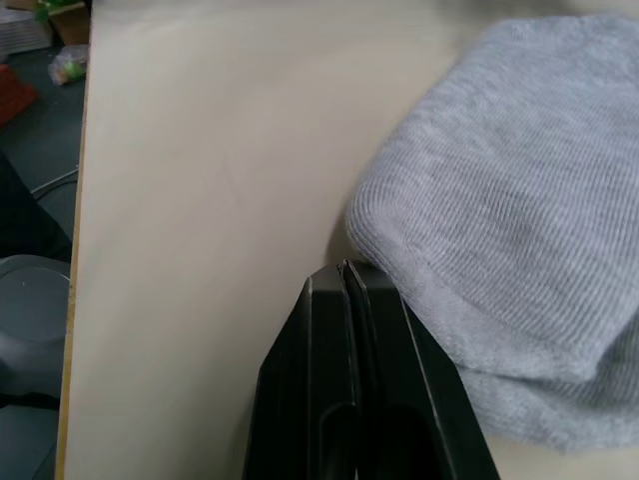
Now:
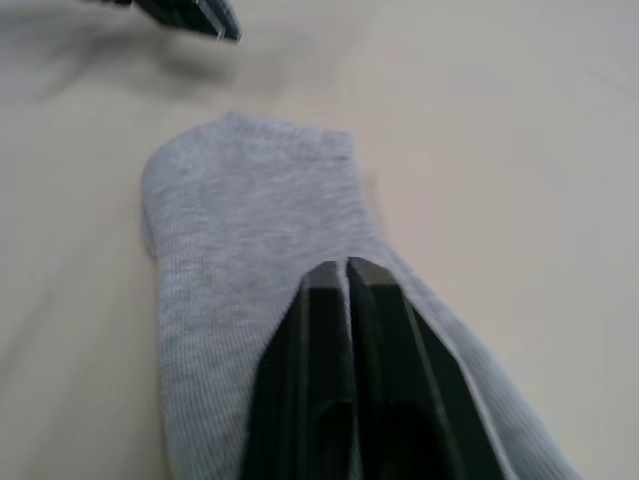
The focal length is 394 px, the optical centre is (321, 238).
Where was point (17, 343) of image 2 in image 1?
[207, 236]
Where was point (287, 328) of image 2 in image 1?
on the gripper
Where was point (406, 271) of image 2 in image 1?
out of view
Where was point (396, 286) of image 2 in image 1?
on the gripper
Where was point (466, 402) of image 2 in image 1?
on the gripper
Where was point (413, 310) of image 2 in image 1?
on the gripper
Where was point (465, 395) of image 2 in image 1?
on the gripper
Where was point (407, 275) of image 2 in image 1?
out of view
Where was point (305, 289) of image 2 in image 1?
on the gripper
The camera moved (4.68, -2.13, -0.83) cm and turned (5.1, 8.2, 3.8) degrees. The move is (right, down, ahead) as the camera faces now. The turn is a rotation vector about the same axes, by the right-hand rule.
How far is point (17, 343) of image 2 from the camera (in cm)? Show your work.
Match in image 1: (207, 236)
Lens distortion: small
Without the rotation = (207, 236) rotated by (-5.1, -8.2, -3.8) degrees = (143, 282)
Shift in x = 143 − 17 = 126 px
Pixels from centre = 143 − 321 = -178 px
Depth = (focal length × move right − pixels from centre × move ahead) / shift = (394 × 4.68 − (-178) × (-0.83)) / 126 = (1843.92 − 147.74) / 126 = 1696.18 / 126 = 13.5 cm
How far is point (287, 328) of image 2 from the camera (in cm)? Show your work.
Match in image 1: it moves with the camera, so can't triangulate
Depth ≈ 6.9 cm
